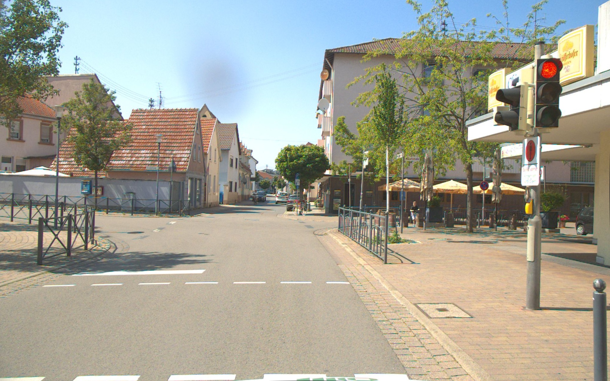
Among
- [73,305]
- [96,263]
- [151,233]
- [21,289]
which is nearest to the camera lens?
[73,305]

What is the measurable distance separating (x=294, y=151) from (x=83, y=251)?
2550 centimetres

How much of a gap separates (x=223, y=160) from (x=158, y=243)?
4175cm

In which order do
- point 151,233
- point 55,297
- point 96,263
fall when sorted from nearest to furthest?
point 55,297
point 96,263
point 151,233

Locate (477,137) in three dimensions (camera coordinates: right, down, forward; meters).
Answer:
(4.04, -1.16, 12.36)

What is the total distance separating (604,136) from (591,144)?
237cm

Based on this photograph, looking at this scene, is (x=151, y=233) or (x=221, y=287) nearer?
(x=221, y=287)

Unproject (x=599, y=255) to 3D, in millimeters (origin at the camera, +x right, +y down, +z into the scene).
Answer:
(6165, 1387, 10912)

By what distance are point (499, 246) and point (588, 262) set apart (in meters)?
3.29

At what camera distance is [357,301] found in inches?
273

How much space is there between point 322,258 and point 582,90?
20.2ft

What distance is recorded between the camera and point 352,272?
9535 millimetres

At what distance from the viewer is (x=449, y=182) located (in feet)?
113

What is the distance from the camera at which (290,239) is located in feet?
55.7

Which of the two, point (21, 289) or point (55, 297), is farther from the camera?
point (21, 289)

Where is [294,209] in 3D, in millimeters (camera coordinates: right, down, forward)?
(-1202, 1581, 39067)

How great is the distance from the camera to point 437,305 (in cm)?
681

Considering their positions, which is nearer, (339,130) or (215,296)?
(215,296)

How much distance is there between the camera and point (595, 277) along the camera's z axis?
344 inches

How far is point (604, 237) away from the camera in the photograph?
1080 centimetres

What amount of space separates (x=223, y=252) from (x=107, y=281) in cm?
460

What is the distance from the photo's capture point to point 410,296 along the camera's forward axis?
7261mm

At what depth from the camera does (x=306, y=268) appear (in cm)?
1007
